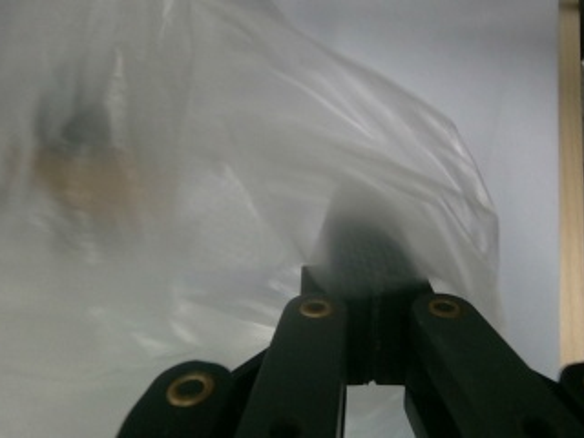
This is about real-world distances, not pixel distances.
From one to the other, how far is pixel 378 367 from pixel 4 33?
0.261 metres

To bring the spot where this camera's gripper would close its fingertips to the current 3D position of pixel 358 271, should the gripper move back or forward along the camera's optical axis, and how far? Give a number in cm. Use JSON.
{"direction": "back", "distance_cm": 2.9}

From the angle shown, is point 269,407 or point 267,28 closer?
point 269,407

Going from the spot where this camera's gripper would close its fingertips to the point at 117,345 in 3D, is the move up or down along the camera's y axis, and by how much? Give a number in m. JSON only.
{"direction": "down", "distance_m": 0.044}

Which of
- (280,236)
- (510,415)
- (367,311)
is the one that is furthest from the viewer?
(280,236)

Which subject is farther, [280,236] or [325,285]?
[280,236]

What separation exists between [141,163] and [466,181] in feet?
0.490

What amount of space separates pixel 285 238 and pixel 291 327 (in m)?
0.103

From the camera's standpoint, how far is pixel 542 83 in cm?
21.0

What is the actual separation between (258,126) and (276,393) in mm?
153

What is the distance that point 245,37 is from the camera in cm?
21.8

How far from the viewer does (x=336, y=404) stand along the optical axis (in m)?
0.050

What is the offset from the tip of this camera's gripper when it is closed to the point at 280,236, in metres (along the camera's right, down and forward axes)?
(-0.022, 0.000, 0.059)

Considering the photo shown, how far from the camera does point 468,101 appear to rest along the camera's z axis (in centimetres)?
20.5

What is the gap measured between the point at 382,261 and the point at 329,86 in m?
0.144

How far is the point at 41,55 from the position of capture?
0.222 meters

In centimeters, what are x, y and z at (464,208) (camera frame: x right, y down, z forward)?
(7.6, -0.4, 16.9)

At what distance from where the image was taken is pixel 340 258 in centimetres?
9.0

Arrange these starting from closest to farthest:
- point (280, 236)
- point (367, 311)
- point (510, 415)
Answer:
1. point (510, 415)
2. point (367, 311)
3. point (280, 236)

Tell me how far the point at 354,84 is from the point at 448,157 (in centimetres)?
6.2

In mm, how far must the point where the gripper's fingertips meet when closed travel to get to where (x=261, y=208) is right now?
71

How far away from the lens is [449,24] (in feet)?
0.745

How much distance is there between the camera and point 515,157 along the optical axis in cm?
19.2

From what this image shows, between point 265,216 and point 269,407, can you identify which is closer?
point 269,407

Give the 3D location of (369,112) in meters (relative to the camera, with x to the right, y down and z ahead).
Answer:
(0.039, -0.054, 0.198)

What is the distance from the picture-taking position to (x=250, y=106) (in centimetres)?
19.6

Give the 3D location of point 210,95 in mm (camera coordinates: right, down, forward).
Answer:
(-40, -62, 201)
